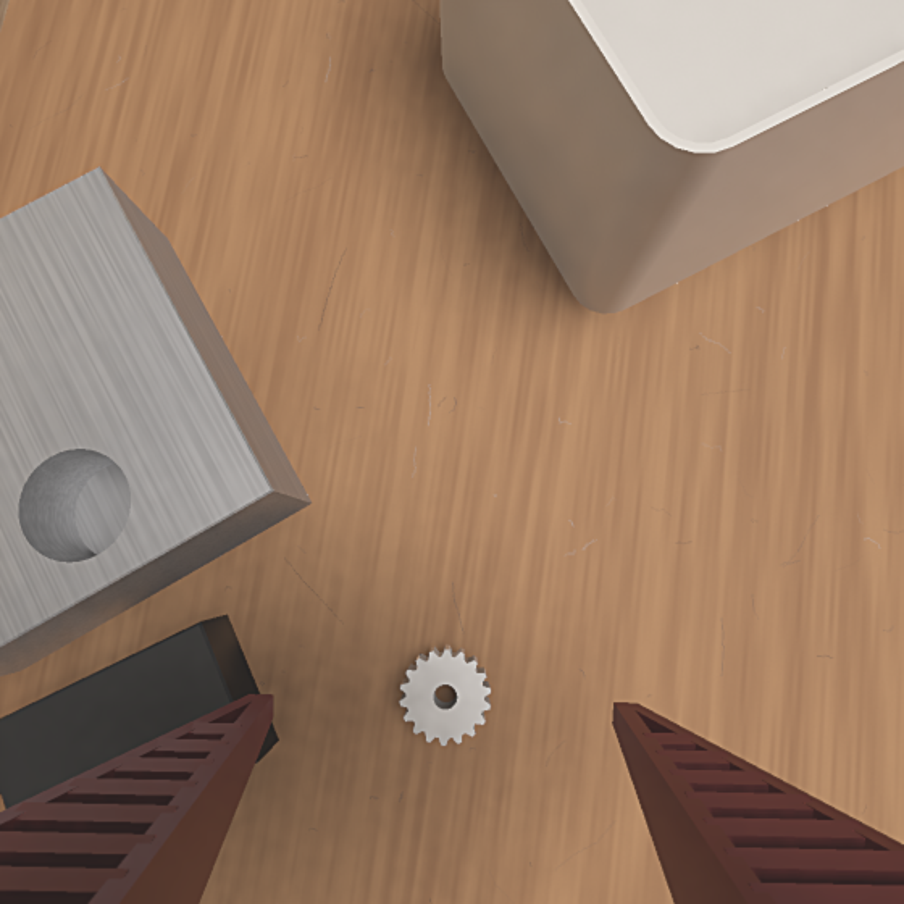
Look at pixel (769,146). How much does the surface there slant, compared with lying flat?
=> 90°
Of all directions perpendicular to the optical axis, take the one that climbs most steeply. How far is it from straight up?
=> 81°
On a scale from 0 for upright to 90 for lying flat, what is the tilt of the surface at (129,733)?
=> 90°
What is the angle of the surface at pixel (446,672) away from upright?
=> 90°
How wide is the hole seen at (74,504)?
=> 0.03 m
